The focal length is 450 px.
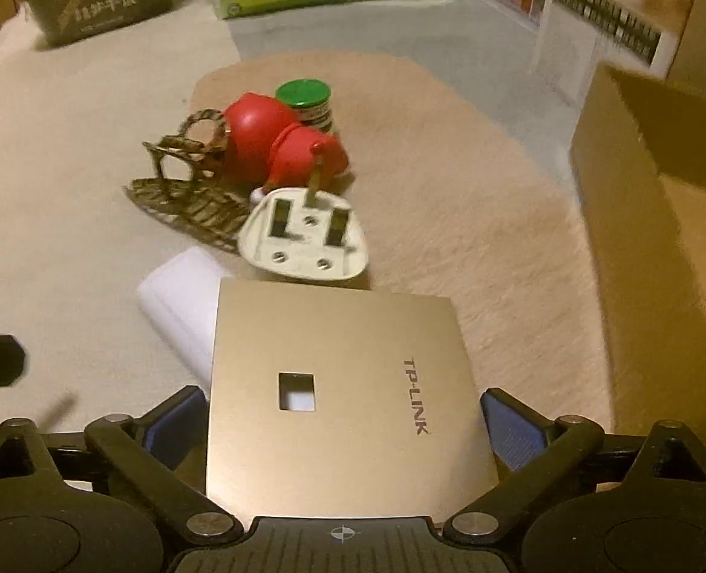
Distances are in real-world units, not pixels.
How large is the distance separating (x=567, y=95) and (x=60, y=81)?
0.441 m

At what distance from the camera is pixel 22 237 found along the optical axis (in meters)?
0.206

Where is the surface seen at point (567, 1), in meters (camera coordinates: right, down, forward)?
(0.157, -0.206, 0.253)

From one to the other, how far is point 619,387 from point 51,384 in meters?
0.227

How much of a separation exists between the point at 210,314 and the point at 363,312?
0.182 feet

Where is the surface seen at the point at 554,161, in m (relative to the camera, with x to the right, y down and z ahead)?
(0.121, -0.074, 0.244)

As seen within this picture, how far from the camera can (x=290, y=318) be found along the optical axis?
142mm

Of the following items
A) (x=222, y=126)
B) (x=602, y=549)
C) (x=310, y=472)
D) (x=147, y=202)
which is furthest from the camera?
(x=147, y=202)

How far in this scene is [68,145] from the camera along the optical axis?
25.8 cm

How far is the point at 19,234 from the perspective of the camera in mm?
208

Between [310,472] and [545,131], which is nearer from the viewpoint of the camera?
[310,472]

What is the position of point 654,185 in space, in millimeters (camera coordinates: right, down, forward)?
(110, -36, 135)

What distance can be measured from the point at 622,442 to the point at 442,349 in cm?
6.7

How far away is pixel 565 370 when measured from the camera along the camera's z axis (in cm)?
16.4

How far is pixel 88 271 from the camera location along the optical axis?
19.2 centimetres

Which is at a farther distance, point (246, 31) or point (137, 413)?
point (246, 31)

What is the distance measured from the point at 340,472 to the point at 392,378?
0.033 meters

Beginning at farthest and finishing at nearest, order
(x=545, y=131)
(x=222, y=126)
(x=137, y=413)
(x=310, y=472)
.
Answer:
(x=545, y=131), (x=222, y=126), (x=137, y=413), (x=310, y=472)

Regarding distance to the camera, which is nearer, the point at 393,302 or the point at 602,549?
the point at 602,549

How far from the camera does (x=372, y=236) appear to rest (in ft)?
0.674

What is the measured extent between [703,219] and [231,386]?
0.911ft

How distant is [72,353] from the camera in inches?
6.49

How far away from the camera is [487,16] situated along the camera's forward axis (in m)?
0.399
